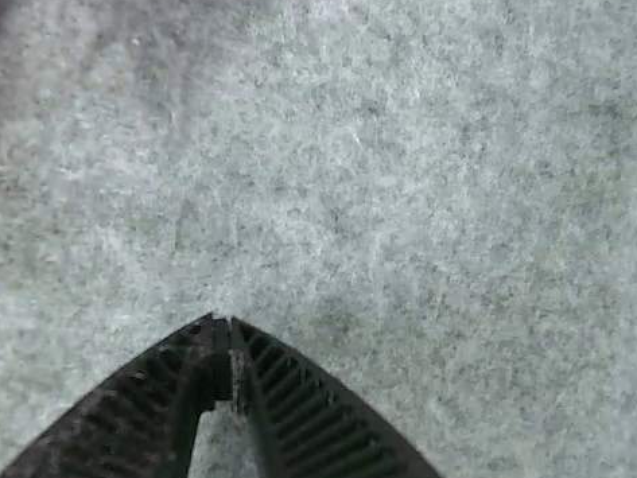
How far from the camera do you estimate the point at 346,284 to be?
14.6cm

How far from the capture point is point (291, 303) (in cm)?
14.4

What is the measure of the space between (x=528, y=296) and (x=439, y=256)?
0.02 meters

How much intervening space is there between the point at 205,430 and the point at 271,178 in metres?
0.06

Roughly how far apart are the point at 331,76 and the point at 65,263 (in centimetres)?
7.7

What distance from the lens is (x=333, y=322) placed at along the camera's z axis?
5.71 inches

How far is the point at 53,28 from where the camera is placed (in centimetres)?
13.9

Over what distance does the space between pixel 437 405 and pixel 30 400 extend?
9.3 cm

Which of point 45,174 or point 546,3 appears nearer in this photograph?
point 45,174

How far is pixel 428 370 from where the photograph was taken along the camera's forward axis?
0.485 feet

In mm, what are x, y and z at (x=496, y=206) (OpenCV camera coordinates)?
(43, -8, 154)

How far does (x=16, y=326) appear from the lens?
13.2 centimetres

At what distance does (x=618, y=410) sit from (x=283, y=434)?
0.10m

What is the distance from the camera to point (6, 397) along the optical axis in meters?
0.13

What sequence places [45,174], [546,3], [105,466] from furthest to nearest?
[546,3], [45,174], [105,466]

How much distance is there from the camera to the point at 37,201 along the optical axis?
0.444 ft

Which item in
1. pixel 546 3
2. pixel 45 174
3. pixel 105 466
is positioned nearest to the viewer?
pixel 105 466

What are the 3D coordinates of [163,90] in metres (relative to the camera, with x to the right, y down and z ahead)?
(-0.036, -0.035, 0.142)

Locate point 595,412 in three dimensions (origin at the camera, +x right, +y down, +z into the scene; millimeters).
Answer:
(67, 42, 154)

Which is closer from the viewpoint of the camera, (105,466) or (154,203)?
(105,466)

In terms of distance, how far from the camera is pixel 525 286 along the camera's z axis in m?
0.15
